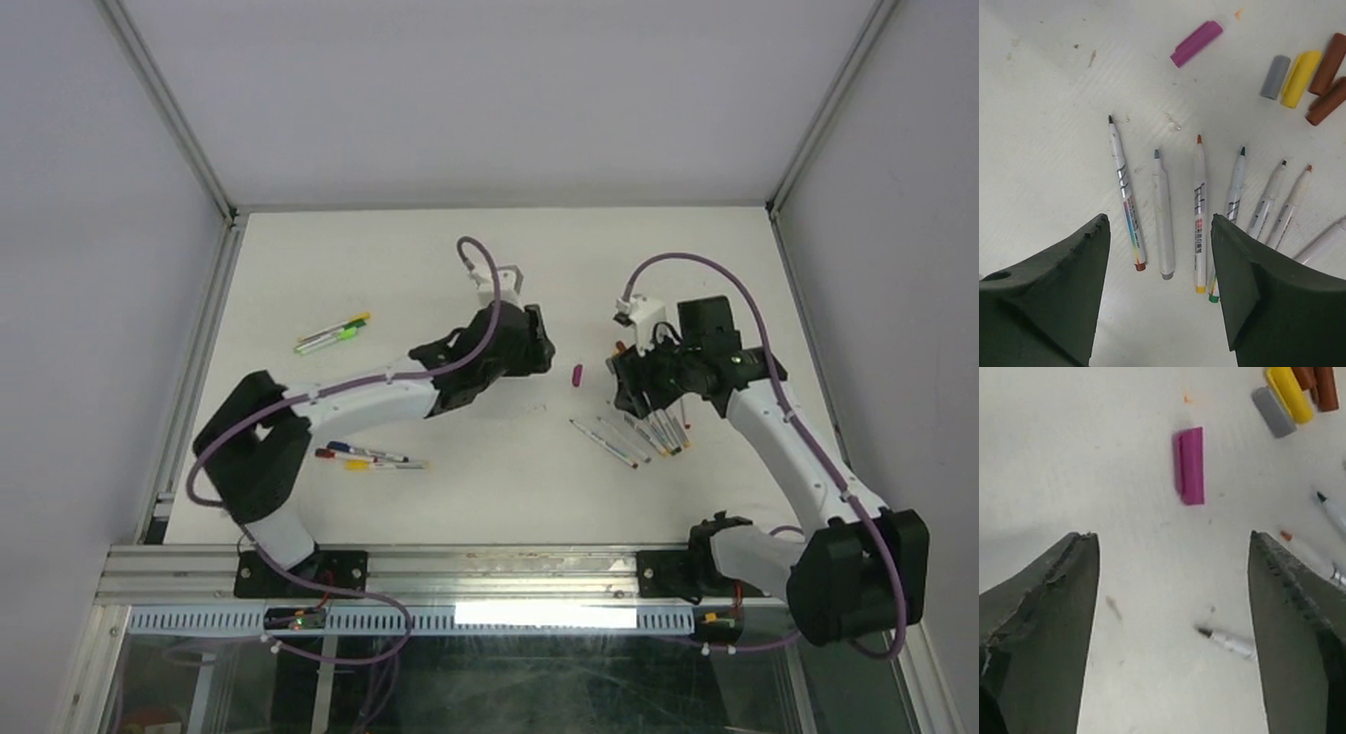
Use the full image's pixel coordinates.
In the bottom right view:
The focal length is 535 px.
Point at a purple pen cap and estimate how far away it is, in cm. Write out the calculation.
Pixel: (1188, 465)
Edges: (1188, 428), (1188, 505)
Span in the image = 505 − 428 = 77 px
True span ≈ 4.0 cm
Distance from the camera = focal length × true span ÷ span in the image = 535 × 4.0 ÷ 77 = 27.8 cm
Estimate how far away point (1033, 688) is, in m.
0.087
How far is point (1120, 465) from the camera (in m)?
0.275
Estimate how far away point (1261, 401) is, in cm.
31.2
